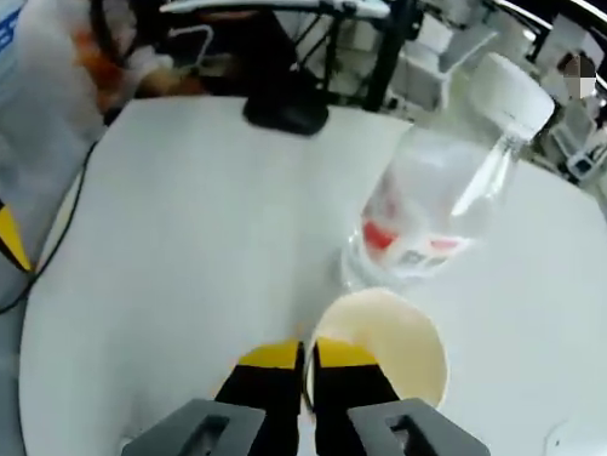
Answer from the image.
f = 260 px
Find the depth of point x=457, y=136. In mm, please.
80 millimeters
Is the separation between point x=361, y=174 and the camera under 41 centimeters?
Yes
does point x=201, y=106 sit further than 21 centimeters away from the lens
Yes
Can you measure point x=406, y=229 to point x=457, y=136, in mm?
45 millimeters
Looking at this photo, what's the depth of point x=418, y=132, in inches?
3.9 inches
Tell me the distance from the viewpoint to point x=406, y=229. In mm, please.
105 millimeters
